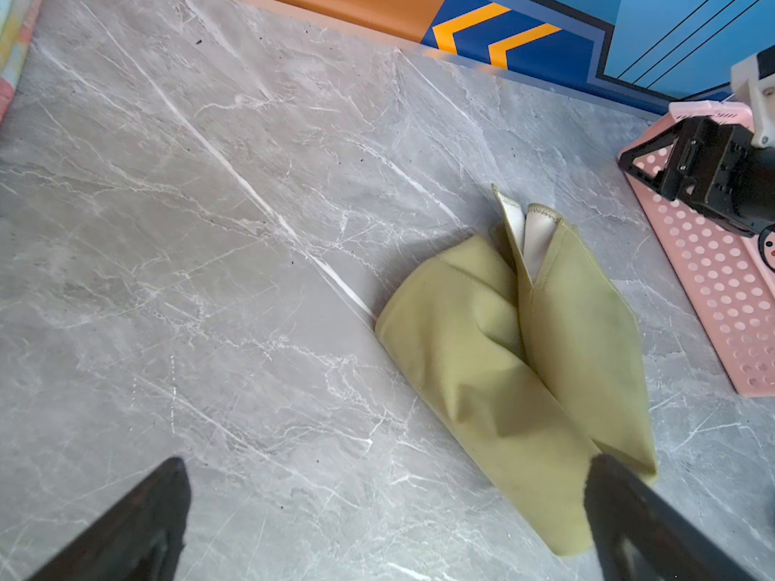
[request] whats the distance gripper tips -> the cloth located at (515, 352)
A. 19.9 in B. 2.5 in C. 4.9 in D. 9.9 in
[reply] D. 9.9 in
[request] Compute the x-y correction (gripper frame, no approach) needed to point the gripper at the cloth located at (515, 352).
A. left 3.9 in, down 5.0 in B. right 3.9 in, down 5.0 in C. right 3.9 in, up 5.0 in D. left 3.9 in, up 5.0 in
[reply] B. right 3.9 in, down 5.0 in
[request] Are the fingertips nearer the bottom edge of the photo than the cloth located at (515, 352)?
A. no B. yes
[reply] B. yes
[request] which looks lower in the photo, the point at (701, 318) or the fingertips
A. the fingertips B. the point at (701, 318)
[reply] A. the fingertips
